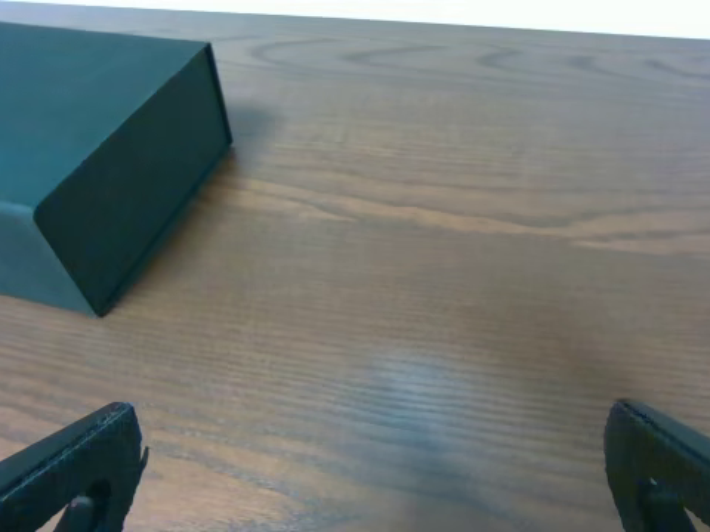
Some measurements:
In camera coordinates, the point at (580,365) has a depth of 247 mm.
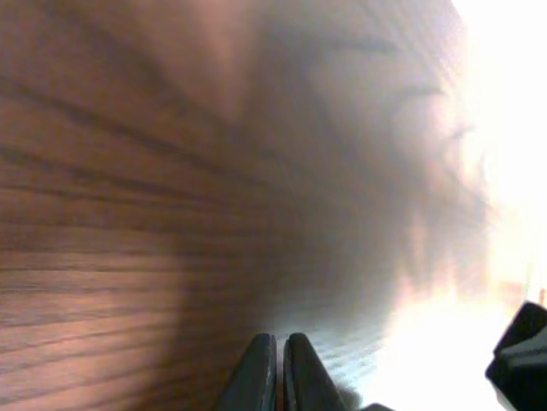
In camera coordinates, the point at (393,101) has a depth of 252 mm.
